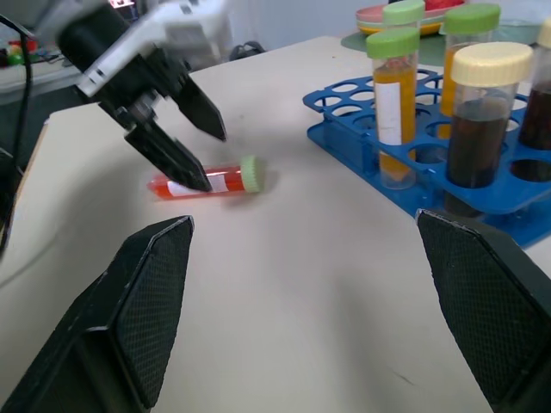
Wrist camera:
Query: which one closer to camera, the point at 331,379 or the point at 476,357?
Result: point at 476,357
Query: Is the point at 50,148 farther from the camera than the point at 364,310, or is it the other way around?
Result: point at 50,148
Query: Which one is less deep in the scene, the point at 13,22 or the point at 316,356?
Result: point at 316,356
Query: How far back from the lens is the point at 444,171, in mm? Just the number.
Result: 218
